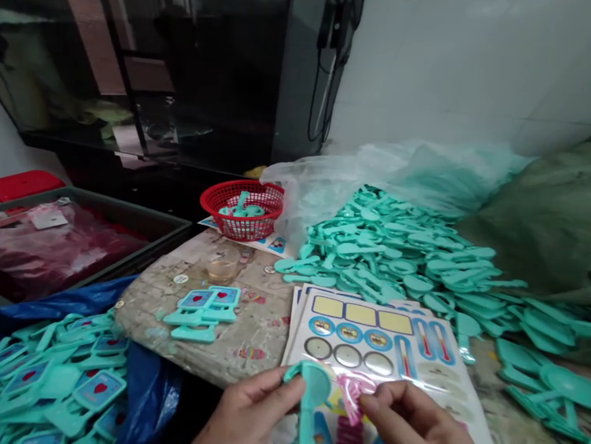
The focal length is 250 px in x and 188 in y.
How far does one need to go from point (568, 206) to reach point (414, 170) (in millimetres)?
260

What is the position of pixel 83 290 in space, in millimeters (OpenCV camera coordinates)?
(-420, 180, 426)

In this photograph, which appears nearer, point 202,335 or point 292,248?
point 202,335

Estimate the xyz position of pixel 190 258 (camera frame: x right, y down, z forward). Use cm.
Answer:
(-21.7, 10.0, 47.8)

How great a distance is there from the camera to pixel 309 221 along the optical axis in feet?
1.60

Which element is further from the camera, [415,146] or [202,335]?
[415,146]

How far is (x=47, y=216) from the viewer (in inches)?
29.94

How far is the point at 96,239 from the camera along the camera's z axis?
0.79m

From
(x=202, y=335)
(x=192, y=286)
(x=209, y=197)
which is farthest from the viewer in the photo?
(x=209, y=197)

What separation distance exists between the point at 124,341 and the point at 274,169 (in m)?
0.49

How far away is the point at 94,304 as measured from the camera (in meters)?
0.44

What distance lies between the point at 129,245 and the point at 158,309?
2.082 ft

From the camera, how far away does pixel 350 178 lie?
484 millimetres

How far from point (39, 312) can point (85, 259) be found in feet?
1.33

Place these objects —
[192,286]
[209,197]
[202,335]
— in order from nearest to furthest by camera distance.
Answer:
[202,335]
[192,286]
[209,197]

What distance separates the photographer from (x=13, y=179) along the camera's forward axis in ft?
3.84

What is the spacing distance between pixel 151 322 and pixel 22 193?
1.64 metres

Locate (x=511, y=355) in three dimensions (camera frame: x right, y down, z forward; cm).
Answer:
(30.6, 25.7, 38.6)

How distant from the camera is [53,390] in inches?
11.16

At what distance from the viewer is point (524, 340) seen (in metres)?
0.41

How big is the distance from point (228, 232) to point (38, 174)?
5.816ft

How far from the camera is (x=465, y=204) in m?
0.71
